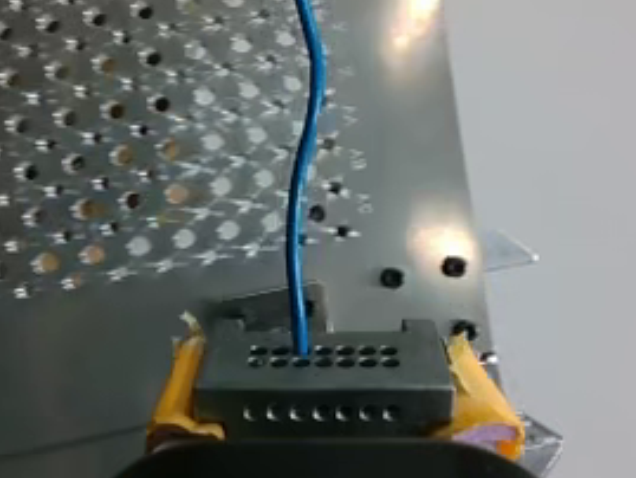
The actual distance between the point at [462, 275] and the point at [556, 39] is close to 12.2 centimetres.
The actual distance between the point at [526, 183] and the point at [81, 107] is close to 20.9 centimetres.
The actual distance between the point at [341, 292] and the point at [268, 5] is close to 13.1 centimetres.
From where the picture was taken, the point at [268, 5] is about 32.0 centimetres away.
